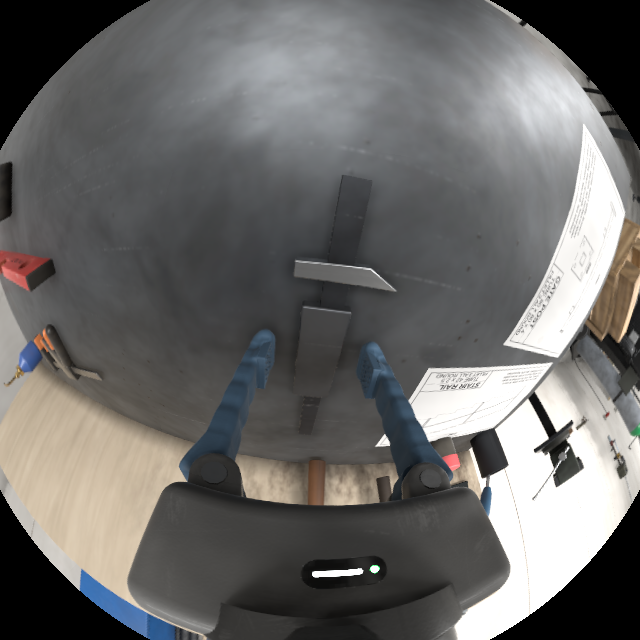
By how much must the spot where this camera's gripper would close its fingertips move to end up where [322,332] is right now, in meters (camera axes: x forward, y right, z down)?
(-0.006, 0.004, -0.019)

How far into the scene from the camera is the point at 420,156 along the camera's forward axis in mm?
100

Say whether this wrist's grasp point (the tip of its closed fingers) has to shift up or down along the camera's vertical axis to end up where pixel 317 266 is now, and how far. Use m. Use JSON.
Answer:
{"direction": "up", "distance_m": 0.063}

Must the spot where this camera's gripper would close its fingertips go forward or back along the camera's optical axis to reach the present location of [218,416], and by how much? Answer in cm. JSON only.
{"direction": "back", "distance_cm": 9.3}

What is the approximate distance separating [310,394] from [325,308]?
0.343 feet

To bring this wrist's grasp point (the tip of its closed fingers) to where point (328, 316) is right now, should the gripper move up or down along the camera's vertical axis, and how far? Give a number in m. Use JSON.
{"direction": "up", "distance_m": 0.031}

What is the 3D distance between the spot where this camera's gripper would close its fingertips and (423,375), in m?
0.127

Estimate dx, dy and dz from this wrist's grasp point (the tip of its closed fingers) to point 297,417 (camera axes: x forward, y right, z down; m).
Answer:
(0.090, -0.027, 0.099)

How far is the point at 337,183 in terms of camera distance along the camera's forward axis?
11.5 cm

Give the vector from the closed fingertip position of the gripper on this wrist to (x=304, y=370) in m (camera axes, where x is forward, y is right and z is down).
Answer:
(0.020, -0.012, 0.018)

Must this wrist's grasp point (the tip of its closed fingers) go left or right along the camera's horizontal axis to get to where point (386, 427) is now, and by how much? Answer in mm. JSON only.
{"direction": "right", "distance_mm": 40}

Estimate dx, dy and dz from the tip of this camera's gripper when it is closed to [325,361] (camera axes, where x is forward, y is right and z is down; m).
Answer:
(0.012, 0.007, 0.008)

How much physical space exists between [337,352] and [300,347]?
3.1 centimetres

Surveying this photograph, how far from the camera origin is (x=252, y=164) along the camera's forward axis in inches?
4.18

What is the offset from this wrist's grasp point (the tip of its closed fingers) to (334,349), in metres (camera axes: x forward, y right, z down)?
(0.004, 0.014, -0.004)

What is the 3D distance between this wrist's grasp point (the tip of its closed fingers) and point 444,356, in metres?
0.134

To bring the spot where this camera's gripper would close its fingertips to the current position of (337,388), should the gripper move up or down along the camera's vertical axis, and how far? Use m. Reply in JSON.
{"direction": "down", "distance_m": 0.045}

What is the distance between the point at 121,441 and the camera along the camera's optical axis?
296 mm

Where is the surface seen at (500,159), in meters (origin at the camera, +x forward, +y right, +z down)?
(0.088, 0.132, -0.117)

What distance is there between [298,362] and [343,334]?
0.049 metres
